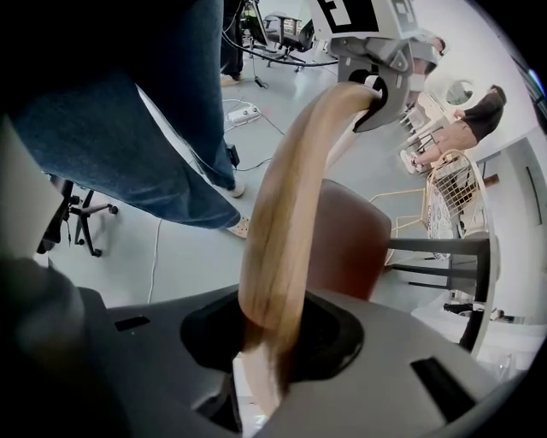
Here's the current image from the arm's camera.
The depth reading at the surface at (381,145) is 107.2 centimetres.
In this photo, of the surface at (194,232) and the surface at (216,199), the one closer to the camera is the surface at (216,199).
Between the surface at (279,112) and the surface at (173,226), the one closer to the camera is the surface at (173,226).
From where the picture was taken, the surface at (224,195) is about 71.8 centimetres away.
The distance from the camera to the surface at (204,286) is 62.1 centimetres.
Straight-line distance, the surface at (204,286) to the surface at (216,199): 51.9 centimetres.
